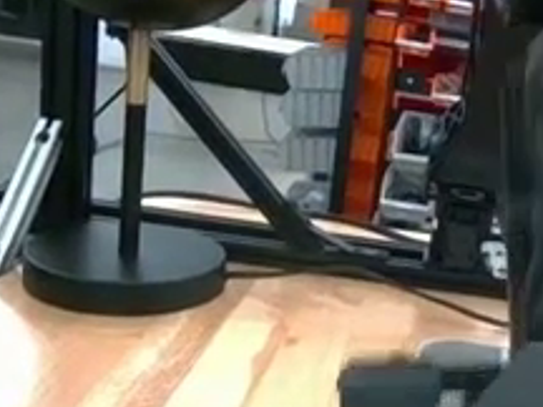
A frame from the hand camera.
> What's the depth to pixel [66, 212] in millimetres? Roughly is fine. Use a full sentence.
Pixel [66, 212] appears at a camera distance of 774 millimetres.
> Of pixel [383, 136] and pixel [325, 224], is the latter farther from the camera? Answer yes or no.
no
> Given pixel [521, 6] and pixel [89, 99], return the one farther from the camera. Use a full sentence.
Depth comparison of pixel [521, 6] and pixel [89, 99]: the farther is pixel [89, 99].
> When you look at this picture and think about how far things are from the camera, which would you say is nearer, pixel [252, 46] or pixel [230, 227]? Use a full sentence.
Between pixel [230, 227] and pixel [252, 46], the nearer to the camera turns out to be pixel [230, 227].
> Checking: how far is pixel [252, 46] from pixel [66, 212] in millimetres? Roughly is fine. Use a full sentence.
The estimated distance from pixel [66, 212] to pixel [252, 46] is 3008 millimetres.
